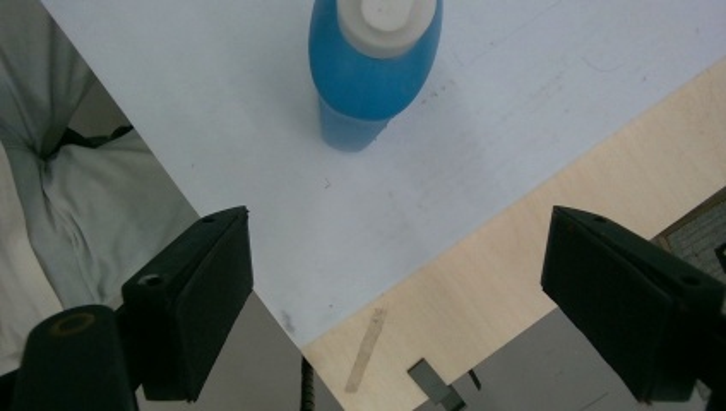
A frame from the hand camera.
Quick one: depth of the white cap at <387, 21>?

11.5 centimetres

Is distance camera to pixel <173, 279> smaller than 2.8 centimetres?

no

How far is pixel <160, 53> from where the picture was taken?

29.2 centimetres

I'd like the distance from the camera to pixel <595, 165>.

35.3 centimetres

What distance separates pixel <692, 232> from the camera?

106.7 centimetres

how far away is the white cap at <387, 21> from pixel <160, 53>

25.1 centimetres

